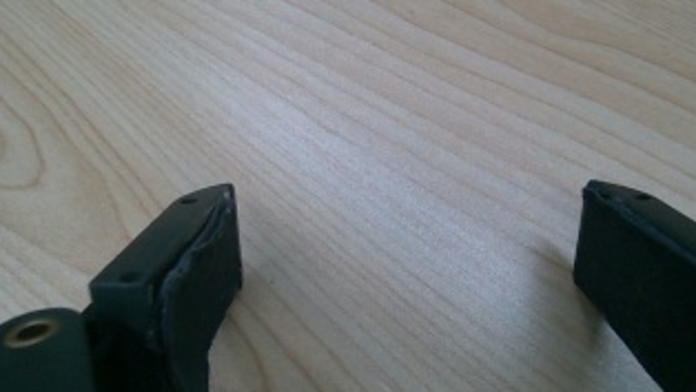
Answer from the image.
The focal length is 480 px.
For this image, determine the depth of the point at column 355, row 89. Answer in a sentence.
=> The point at column 355, row 89 is at a depth of 130 mm.
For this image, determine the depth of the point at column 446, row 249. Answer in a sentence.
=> The point at column 446, row 249 is at a depth of 110 mm.
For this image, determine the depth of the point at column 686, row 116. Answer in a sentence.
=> The point at column 686, row 116 is at a depth of 125 mm.
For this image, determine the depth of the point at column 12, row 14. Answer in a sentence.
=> The point at column 12, row 14 is at a depth of 148 mm.
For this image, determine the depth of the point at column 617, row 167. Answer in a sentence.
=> The point at column 617, row 167 is at a depth of 118 mm.
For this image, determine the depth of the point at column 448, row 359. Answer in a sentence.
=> The point at column 448, row 359 is at a depth of 101 mm.
